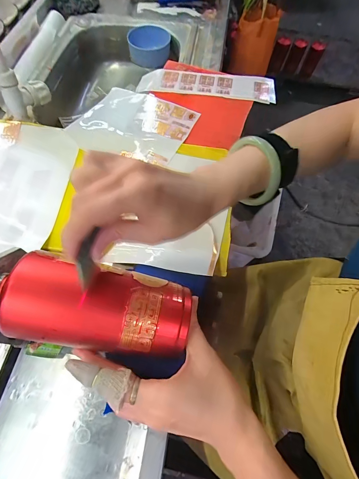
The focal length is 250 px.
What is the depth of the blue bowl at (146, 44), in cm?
68.7
